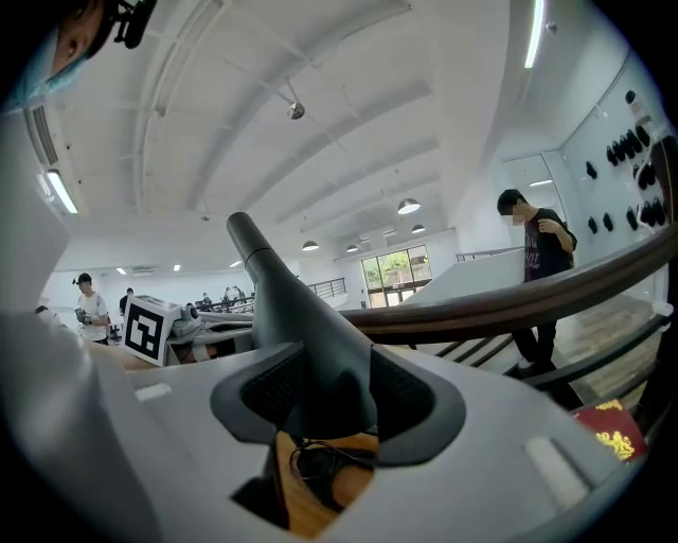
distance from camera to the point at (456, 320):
24 centimeters
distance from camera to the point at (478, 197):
225 centimeters
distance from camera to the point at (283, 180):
372 centimeters
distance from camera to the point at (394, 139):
284 centimeters
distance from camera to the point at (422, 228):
559 centimeters
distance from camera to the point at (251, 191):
382 centimeters
